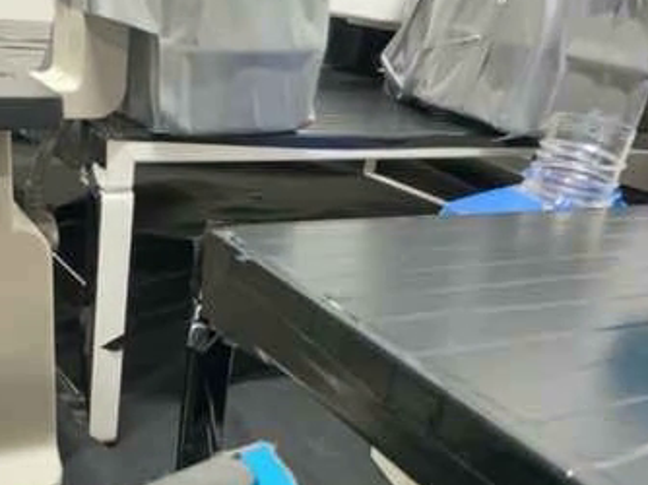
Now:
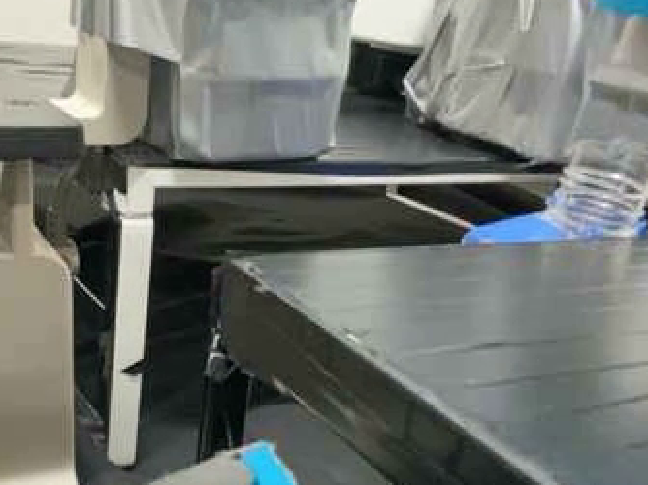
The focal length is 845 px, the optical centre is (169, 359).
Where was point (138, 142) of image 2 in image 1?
[117, 115]
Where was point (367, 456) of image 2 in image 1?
[350, 421]
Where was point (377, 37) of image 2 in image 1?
[354, 13]
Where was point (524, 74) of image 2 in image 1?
[501, 48]
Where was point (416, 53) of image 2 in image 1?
[393, 28]
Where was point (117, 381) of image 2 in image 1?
[98, 357]
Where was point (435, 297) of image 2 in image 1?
[416, 266]
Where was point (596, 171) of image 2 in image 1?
[572, 144]
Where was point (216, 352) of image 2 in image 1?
[197, 323]
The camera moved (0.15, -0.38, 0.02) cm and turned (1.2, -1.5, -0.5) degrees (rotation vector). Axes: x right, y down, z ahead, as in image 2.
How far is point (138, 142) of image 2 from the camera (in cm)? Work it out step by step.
In image 1: (117, 115)
Lens distortion: small
With the camera's turn undone = (117, 115) rotated by (-1.2, 1.5, 0.5) degrees = (141, 134)
Parallax in y = 134 - 142 = -8 px, too small to triangulate
Depth by eye ~ 39.3 cm
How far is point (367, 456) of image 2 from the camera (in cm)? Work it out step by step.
In image 1: (350, 421)
Lens distortion: small
With the camera's turn undone = (350, 421) rotated by (-1.2, 1.5, 0.5) degrees = (373, 441)
Parallax in y = 441 - 456 = -15 px
Pixels from centre = 441 - 359 = 82 px
Depth = (focal length * move down - pixels from centre * move ahead) / parallax = (845 * (-0.38) - 82 * 0.02) / (-15) = (-321.1 - 1.64) / (-15) = -322.74 / (-15) = 21.5 cm
